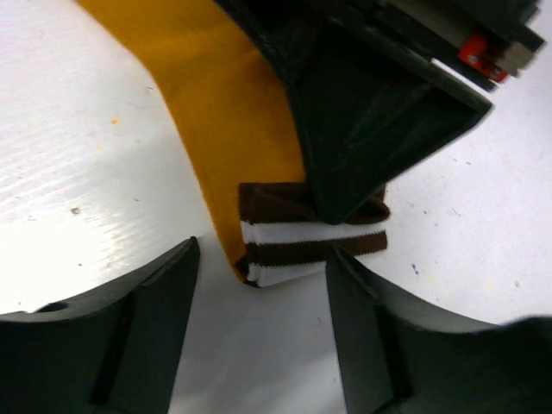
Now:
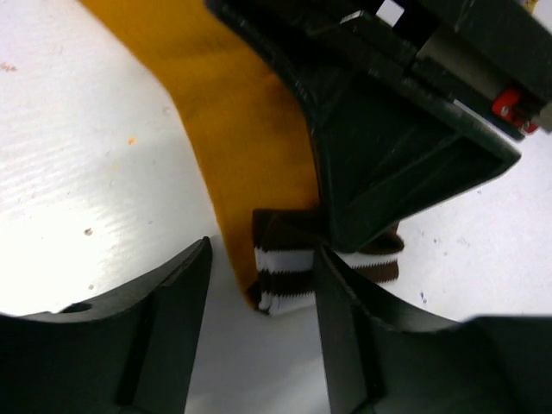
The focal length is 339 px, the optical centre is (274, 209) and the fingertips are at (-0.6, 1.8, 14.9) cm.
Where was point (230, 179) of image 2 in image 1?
[214, 155]
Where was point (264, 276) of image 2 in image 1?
[251, 248]
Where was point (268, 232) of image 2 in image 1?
[253, 204]
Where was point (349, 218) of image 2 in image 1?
[331, 184]
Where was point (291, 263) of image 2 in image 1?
[279, 235]
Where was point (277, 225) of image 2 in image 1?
[261, 197]
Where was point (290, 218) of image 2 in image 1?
[273, 190]
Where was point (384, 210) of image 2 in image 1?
[367, 176]
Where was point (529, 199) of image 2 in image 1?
[519, 169]
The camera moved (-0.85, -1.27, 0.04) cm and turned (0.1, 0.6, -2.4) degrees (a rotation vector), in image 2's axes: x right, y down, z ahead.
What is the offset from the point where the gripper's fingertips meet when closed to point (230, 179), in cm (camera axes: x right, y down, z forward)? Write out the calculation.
Match in image 1: (214, 155)
Lens distortion: small
With the camera's turn undone = (214, 155) rotated by (-0.1, -0.6, 2.4) degrees = (213, 153)
Shift in y = 153 − 179 = -26 px
Pixels from centre = 153 − 209 = -56 px
Depth = (focal length × move down − pixels from centre × move ahead) / shift = (339 × (-1.27) − (-56) × 0.04) / (-26) = (-430.53 − (-2.24)) / (-26) = -428.29 / (-26) = 16.5 cm
Right of the camera = (x − centre x) × depth / focal length = (230 − 274) × 16.5 / 339 = -2.1 cm
Down from the camera = (y − centre y) × depth / focal length = (179 − 209) × 16.5 / 339 = -1.5 cm
From the fingertips = (right, down, depth) − fingertips = (-2.1, -1.5, 16.5) − (-0.6, 1.8, 14.9) = (-1.5, -3.3, 1.6) cm
If I closed now, would that point be between the fingertips? no
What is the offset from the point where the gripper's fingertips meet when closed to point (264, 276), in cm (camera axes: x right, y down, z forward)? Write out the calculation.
Match in image 1: (251, 248)
Lens distortion: small
With the camera's turn undone = (251, 248) rotated by (-0.1, -0.6, 2.4) degrees = (246, 248)
Shift in y = 248 − 276 = -28 px
Pixels from centre = 248 − 209 = 39 px
Depth = (focal length × move down − pixels from centre × move ahead) / shift = (339 × (-1.27) − 39 × 0.04) / (-28) = (-430.53 − 1.56) / (-28) = -432.09 / (-28) = 15.4 cm
Right of the camera = (x − centre x) × depth / focal length = (264 − 274) × 15.4 / 339 = -0.5 cm
Down from the camera = (y − centre y) × depth / focal length = (276 − 209) × 15.4 / 339 = 3.0 cm
From the fingertips = (right, down, depth) − fingertips = (-0.5, 3.0, 15.4) − (-0.6, 1.8, 14.9) = (0.1, 1.2, 0.5) cm
If I closed now, would that point be between the fingertips? maybe
